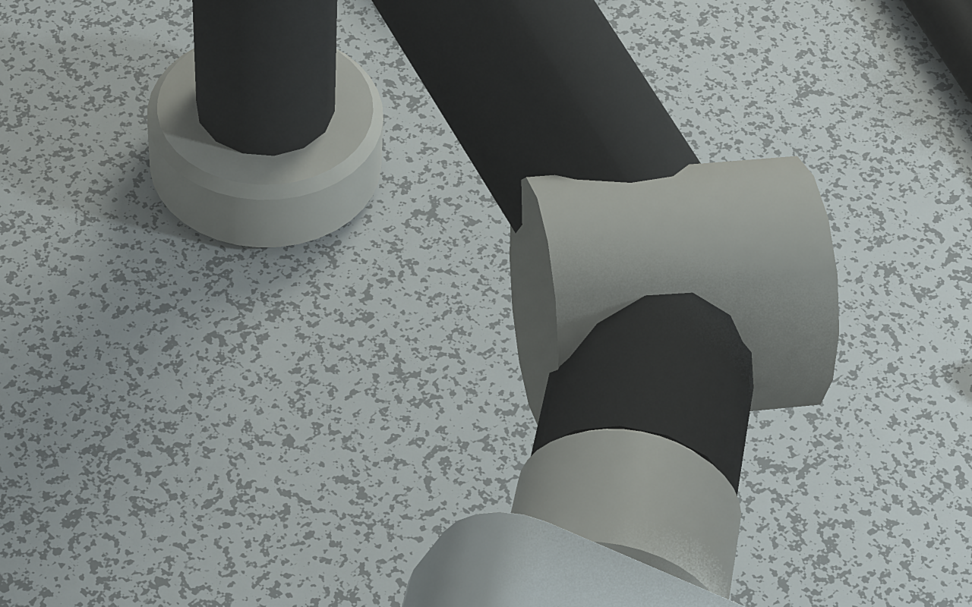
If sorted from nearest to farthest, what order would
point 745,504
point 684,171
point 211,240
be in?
point 684,171 → point 745,504 → point 211,240

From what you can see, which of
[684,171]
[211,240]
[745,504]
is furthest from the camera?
[211,240]

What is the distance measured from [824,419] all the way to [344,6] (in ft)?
0.919

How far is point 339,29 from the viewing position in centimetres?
103.9

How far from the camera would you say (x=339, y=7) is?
1047 mm

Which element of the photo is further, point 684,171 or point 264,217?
point 264,217

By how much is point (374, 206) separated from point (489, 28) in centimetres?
30.3

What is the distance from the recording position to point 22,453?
0.889 m

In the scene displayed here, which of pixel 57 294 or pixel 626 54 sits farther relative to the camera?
pixel 57 294

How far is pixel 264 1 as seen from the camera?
882 mm

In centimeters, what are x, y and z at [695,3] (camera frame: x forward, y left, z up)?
(106.3, -8.9, 12.8)

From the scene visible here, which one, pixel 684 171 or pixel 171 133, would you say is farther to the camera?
pixel 171 133

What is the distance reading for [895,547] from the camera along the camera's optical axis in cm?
88.6

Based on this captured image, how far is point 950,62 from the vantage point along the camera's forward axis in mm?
1029

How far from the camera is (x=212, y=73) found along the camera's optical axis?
3.014 ft

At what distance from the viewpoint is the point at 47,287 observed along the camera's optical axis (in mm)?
939

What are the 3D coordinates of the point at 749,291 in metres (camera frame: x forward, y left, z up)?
(0.646, -0.068, 0.003)

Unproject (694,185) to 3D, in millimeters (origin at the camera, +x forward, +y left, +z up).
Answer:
(658, -55, 31)

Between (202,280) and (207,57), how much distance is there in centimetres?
8.7

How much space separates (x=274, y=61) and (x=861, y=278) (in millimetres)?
244

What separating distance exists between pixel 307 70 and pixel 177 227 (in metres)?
0.091

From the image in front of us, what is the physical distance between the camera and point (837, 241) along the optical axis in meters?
0.979

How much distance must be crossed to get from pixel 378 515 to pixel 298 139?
0.502 feet
